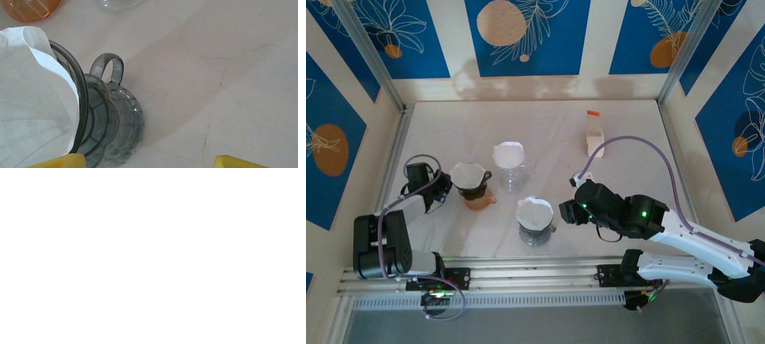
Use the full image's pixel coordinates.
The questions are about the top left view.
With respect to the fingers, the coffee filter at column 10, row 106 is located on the left.
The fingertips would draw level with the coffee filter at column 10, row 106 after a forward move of 4 in.
